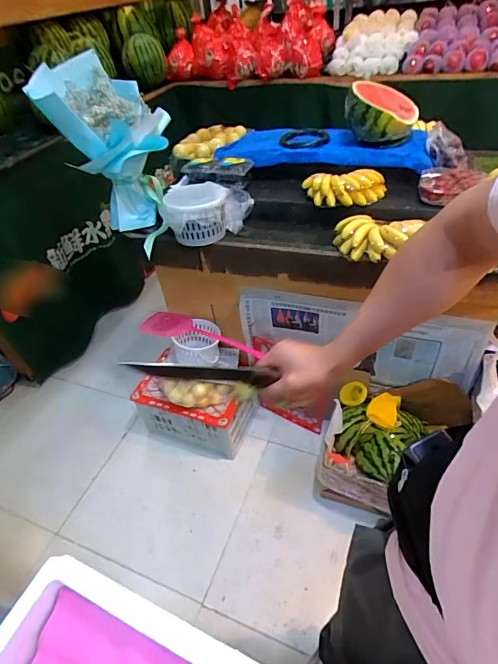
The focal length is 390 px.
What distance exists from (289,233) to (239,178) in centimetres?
23.6

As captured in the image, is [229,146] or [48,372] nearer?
[229,146]

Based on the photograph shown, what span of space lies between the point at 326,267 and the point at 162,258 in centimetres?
51.0

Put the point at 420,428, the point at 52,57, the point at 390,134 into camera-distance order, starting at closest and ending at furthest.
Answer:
1. the point at 390,134
2. the point at 420,428
3. the point at 52,57

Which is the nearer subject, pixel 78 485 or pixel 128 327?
pixel 78 485

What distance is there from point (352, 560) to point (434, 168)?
0.98 meters

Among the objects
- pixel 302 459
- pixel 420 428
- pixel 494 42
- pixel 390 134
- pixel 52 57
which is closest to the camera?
pixel 390 134

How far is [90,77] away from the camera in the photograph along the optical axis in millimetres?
1150

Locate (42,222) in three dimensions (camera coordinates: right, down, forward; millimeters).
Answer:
(-995, -527, 1882)

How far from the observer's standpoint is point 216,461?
1.57 metres

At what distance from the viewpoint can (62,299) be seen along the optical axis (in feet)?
6.69

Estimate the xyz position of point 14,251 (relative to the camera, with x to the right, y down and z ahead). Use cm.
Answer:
(-108.0, -37.4, 180.5)

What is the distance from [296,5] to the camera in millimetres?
2273

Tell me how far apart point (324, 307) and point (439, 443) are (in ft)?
2.78

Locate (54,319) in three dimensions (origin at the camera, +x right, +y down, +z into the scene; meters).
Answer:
(-1.018, -0.065, 2.045)

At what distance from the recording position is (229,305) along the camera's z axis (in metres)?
1.45

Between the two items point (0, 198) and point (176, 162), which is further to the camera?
point (0, 198)

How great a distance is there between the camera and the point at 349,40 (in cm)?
211.8

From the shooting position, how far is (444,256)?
41.8 cm

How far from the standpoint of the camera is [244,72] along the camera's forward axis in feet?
7.98

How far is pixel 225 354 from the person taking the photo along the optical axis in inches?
61.01

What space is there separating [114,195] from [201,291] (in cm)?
43.3

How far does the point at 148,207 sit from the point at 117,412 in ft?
3.43
